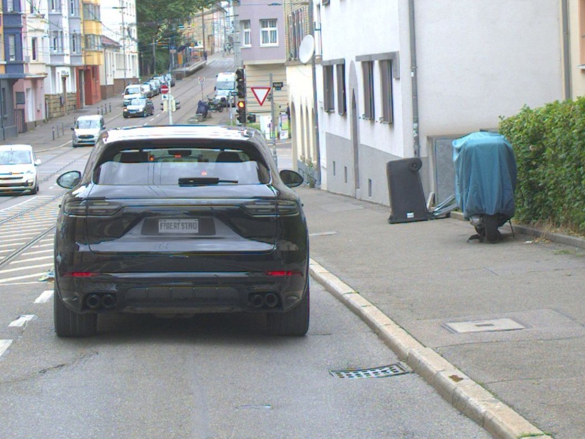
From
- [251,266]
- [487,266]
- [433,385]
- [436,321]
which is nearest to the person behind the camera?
[433,385]

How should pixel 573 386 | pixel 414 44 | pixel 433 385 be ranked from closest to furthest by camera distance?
1. pixel 573 386
2. pixel 433 385
3. pixel 414 44

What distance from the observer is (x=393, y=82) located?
39275 mm

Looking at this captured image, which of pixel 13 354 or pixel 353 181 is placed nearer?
pixel 13 354

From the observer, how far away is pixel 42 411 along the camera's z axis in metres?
10.9

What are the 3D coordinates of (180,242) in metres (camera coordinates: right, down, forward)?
(-0.79, 0.16, 13.46)

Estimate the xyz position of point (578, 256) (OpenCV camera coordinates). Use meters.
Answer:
(3.11, 0.40, 20.81)

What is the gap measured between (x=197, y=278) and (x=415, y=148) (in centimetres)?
2284

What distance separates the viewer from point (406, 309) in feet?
53.4

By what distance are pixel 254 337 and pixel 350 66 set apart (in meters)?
35.0

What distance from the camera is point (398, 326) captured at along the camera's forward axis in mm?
15003

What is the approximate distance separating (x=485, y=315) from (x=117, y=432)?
228 inches

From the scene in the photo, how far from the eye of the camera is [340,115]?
56.6 m

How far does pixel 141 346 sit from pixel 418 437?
15.1 ft

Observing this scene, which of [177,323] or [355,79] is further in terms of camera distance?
[355,79]

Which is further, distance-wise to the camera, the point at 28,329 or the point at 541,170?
the point at 541,170

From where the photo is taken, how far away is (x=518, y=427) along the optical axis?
30.8 feet

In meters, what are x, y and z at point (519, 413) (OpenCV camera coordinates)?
(1.18, 1.00, 9.89)

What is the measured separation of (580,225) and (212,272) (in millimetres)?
10283

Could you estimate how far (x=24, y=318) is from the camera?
17075 millimetres

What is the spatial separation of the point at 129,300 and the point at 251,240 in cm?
109

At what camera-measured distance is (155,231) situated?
532 inches

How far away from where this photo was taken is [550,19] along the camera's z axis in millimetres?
35418
